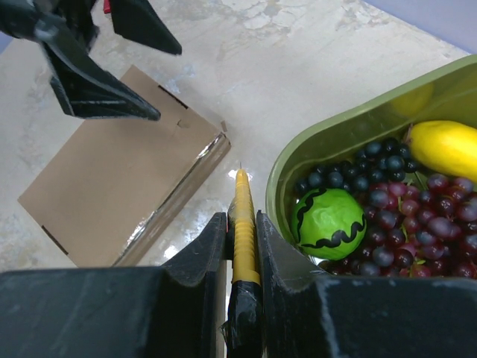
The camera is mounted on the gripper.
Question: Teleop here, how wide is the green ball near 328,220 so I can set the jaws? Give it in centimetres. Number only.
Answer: 7.7

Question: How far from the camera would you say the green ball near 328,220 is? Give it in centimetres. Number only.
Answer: 30.1

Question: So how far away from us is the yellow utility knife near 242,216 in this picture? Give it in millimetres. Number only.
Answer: 134

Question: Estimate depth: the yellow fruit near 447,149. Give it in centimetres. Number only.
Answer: 31.0

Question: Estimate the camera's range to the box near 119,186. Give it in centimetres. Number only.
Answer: 39.7

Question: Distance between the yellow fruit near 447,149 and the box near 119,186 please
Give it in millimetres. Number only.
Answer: 399

